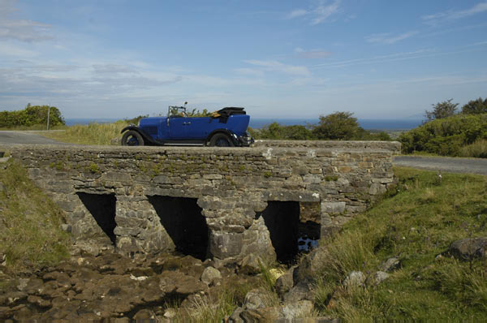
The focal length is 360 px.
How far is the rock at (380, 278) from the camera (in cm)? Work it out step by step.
Edge pixels: (373, 283), (389, 273)
Actual size: about 25.4 cm
Size in pixels = sqrt((389 - 373)^2 + (283 - 273)^2) = 19 px
Distance = focal length * actual size / size in pixels = 360 * 25.4 / 19 = 481.3 cm
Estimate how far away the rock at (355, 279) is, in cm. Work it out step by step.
Edge pixels: (344, 279), (365, 279)
Actual size: about 29.0 cm
Size in pixels = 365 - 344 = 21 px
Distance = focal length * actual size / size in pixels = 360 * 29.0 / 21 = 497.1 cm
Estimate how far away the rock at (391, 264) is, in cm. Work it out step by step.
Edge pixels: (379, 268), (400, 260)
Actual size: about 32.3 cm
Size in pixels = sqrt((400 - 379)^2 + (268 - 260)^2) = 22 px
Distance = focal length * actual size / size in pixels = 360 * 32.3 / 22 = 528.5 cm
